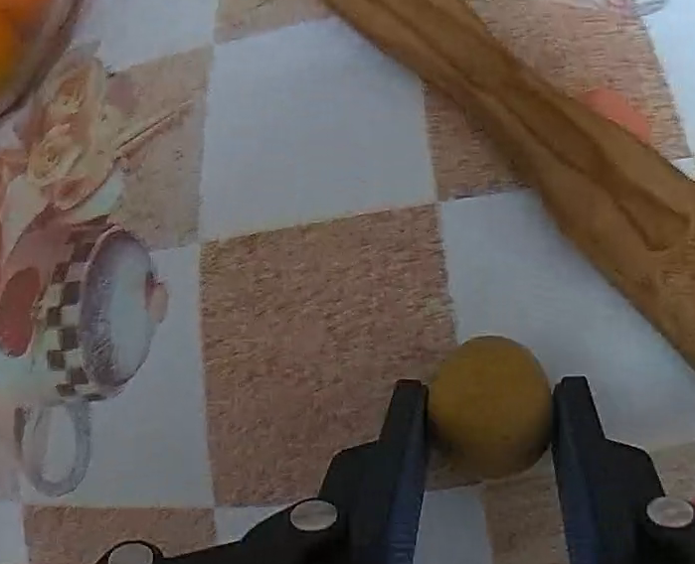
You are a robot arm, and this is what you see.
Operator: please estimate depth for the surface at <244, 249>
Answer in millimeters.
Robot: 153 mm.
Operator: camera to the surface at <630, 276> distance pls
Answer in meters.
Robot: 0.118 m.
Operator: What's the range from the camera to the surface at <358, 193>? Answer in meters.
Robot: 0.150 m.
